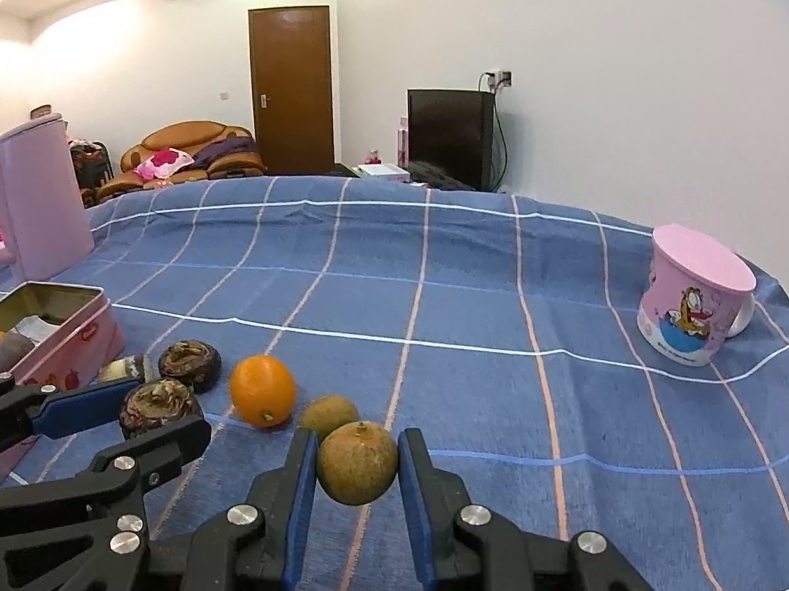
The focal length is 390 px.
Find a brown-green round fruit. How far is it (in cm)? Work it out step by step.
Pixel: (357, 458)
Endpoints: (357, 421), (357, 505)
Size in pixels = 505 - 421 = 84 px
Physical size: about 2.5 cm
Depth = focal length * physical size / size in pixels = 390 * 2.5 / 84 = 11.6 cm
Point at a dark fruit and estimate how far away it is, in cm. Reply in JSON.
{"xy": [188, 361], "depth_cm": 22.1}
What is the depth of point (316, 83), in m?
3.62
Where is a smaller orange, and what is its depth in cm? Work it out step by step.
Pixel: (262, 387)
Endpoints: (262, 355), (262, 427)
Size in pixels = 427 - 355 = 72 px
Physical size: about 3.8 cm
Depth = focal length * physical size / size in pixels = 390 * 3.8 / 72 = 20.6 cm
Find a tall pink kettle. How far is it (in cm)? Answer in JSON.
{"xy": [39, 209], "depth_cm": 36.4}
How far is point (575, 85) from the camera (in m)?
0.94
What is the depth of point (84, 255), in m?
0.44
